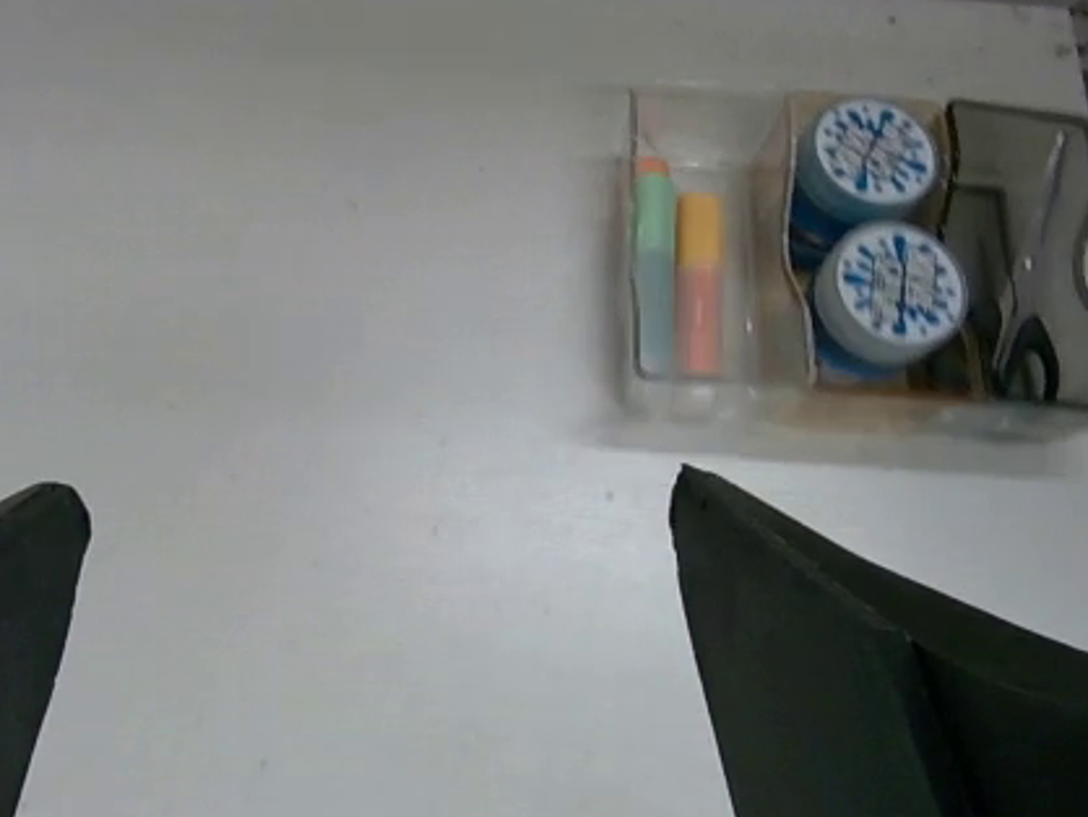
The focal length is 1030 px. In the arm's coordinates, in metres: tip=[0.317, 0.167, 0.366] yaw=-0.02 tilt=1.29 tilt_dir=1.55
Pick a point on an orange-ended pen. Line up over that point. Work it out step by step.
Orange-ended pen: at (698, 321)
Going straight down, the gripper lands at: (388, 714)
Error right in the image ≈ 0.162 m
Error up in the image ≈ 0.194 m
Image right, in the arm's axes = (cos(yaw), sin(yaw)) = (cos(-0.02), sin(-0.02)) = (1.000, -0.020)
Image up, in the arm's axes = (-sin(yaw), cos(yaw)) = (0.020, 1.000)
Move = error right · image right + error up · image up = 0.162 · (1.000, -0.020) + 0.194 · (0.020, 1.000) = (0.166, 0.191) m
Goal = tip + move = (0.317, 0.167) + (0.166, 0.191) = (0.483, 0.358) m
Distance to move = √(0.166² + 0.191²) = 0.253 m
Lined up to begin with (within 0.02 m)? 0.253 ≥ 0.02, so no
